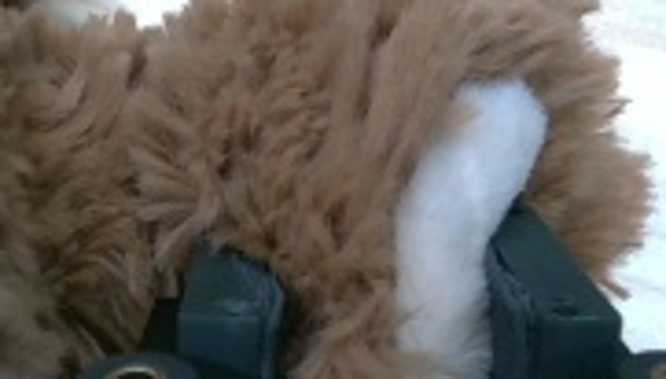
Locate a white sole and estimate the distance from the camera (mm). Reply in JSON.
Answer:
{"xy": [461, 241], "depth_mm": 82}

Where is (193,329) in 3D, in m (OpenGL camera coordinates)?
(-0.013, -0.013, -0.073)

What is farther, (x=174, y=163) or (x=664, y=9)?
(x=664, y=9)

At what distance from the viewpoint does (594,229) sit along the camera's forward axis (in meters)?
0.098

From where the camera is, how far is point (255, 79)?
0.288 ft

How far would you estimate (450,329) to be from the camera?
8.0cm

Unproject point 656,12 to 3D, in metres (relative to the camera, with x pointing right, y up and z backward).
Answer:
(0.071, 0.039, -0.181)

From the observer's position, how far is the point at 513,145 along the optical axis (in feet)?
0.281

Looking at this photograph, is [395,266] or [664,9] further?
[664,9]

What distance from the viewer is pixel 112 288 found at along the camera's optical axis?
0.307 ft

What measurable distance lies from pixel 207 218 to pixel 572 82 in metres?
0.043

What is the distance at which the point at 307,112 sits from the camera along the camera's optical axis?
0.085 metres

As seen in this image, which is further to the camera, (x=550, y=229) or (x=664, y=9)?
(x=664, y=9)

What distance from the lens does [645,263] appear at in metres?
0.158

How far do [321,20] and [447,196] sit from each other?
2.3 centimetres

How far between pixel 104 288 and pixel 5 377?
0.049ft

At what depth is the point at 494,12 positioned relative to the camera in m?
0.085

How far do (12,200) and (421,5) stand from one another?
51 mm
